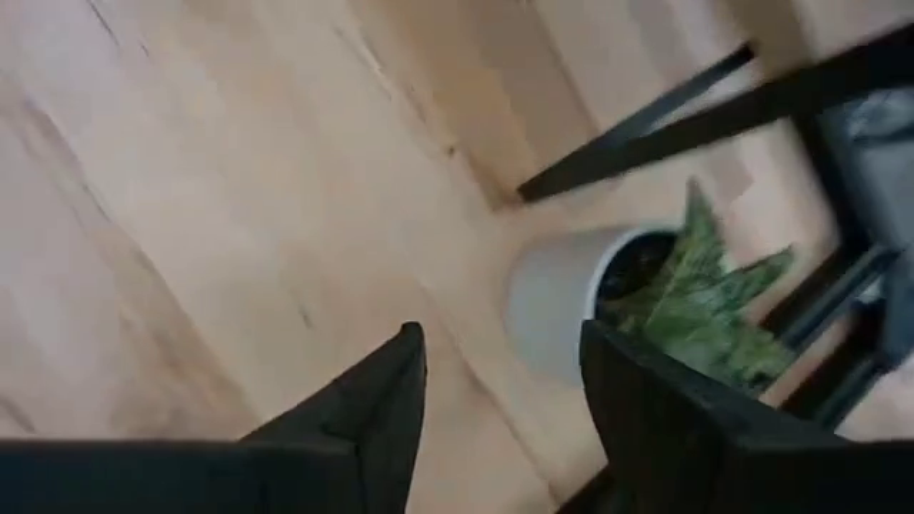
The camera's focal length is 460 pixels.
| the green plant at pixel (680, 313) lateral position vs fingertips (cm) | 6.4 right |
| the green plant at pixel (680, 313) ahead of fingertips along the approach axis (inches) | 1.8 |
